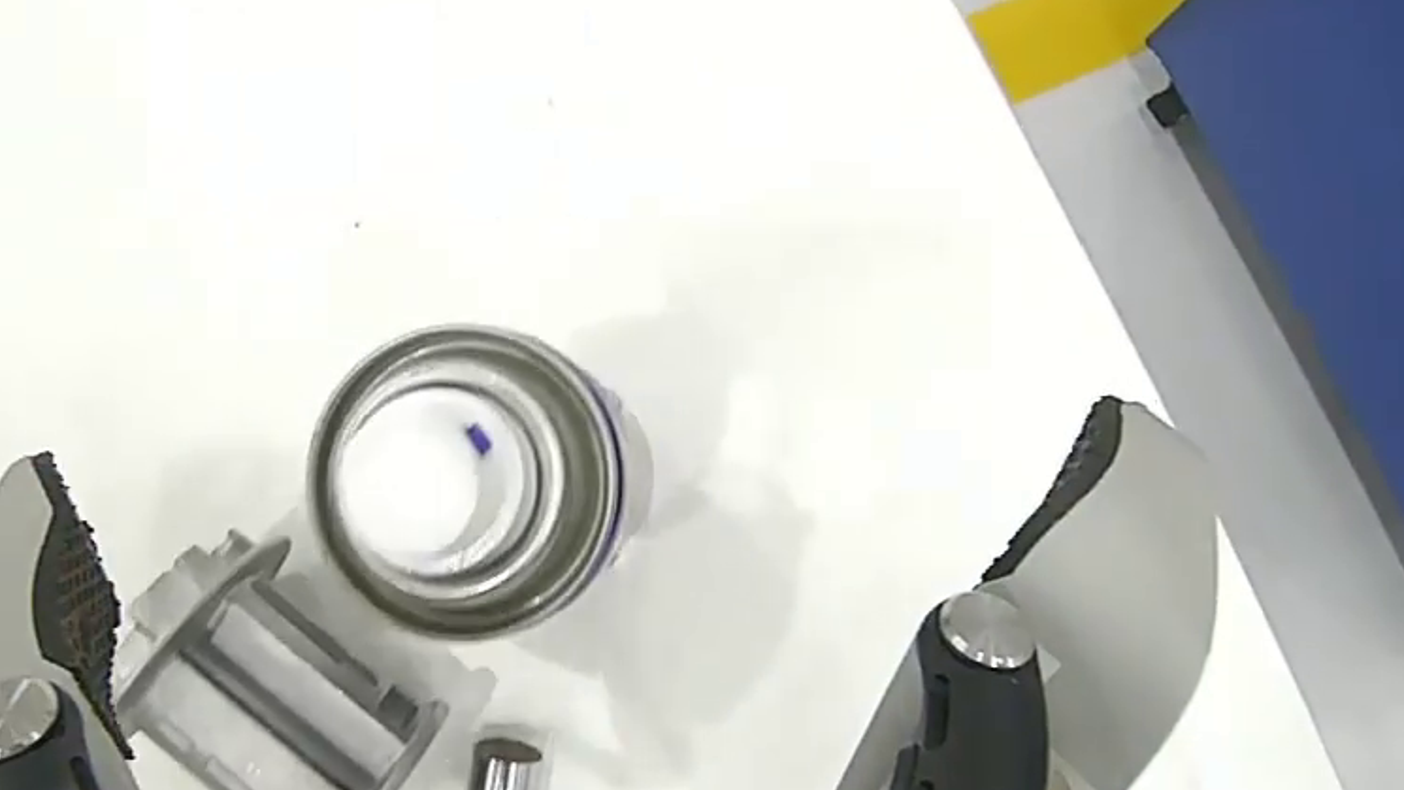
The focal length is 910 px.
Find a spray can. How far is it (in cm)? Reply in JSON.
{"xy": [473, 479], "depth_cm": 10.9}
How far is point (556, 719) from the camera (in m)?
0.208
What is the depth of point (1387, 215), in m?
0.634
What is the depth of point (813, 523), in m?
0.203
